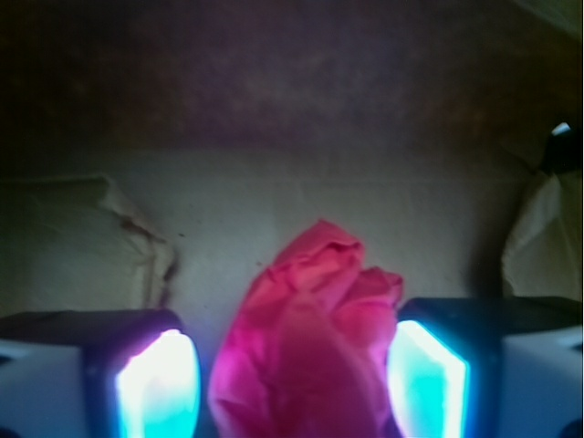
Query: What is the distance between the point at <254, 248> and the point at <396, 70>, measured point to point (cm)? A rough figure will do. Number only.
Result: 7
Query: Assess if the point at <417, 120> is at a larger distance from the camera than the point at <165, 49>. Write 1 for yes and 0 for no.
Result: 1
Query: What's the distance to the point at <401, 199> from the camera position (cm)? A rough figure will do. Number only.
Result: 11
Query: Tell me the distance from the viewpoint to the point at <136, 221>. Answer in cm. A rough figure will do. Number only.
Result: 8
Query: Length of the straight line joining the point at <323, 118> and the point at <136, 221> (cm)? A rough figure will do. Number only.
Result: 6
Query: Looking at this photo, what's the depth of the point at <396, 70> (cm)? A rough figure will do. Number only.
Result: 9
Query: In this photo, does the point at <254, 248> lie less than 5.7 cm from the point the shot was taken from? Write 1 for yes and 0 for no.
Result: 0
